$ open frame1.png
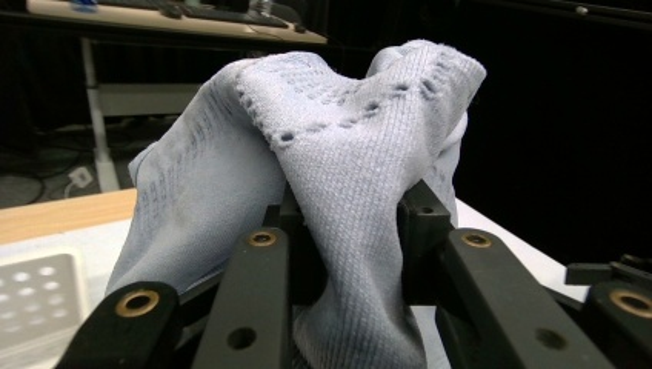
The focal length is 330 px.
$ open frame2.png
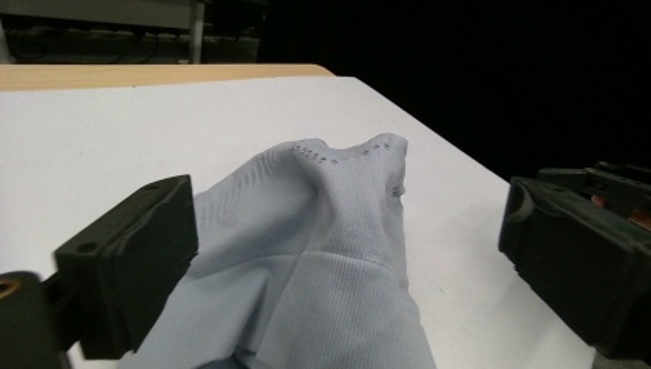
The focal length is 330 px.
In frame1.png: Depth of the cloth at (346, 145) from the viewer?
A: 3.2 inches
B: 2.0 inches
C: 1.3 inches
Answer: A
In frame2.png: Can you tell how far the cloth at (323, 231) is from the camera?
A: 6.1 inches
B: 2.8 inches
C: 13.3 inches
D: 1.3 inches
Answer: A
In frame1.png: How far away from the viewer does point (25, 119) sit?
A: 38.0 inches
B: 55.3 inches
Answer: B
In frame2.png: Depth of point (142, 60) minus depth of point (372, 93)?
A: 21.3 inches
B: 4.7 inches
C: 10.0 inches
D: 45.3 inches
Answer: D
